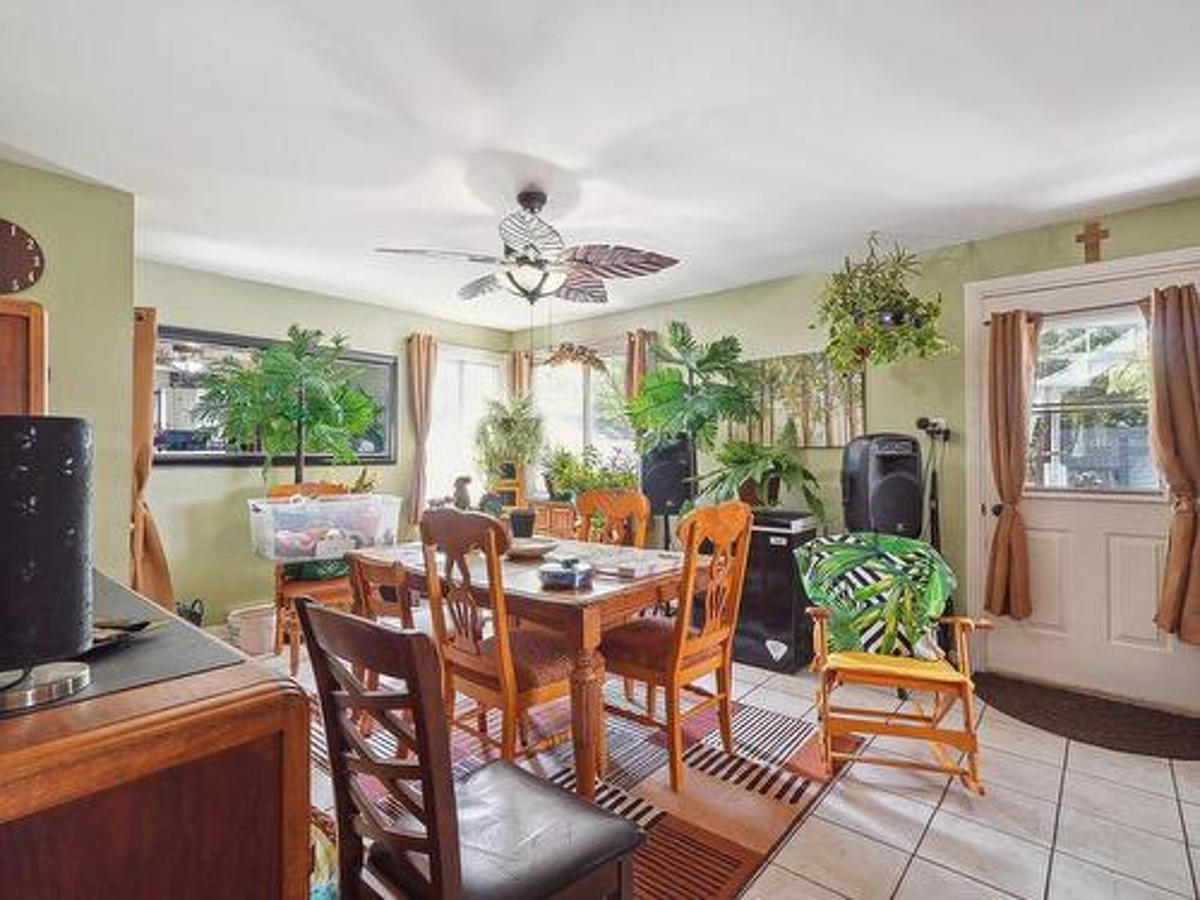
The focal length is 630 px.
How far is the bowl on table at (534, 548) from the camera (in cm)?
282.0
